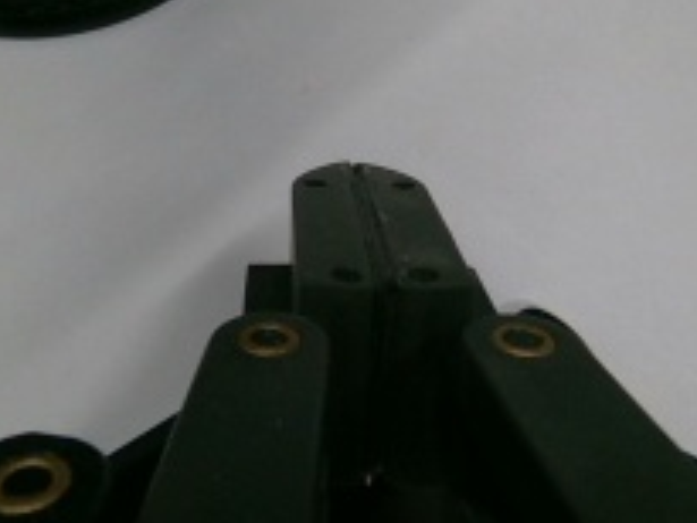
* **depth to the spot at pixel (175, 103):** 131 mm
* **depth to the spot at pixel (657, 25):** 151 mm
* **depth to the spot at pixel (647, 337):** 120 mm
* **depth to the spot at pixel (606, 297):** 122 mm
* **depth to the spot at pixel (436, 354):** 76 mm
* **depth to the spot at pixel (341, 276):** 78 mm
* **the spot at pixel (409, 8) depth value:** 147 mm
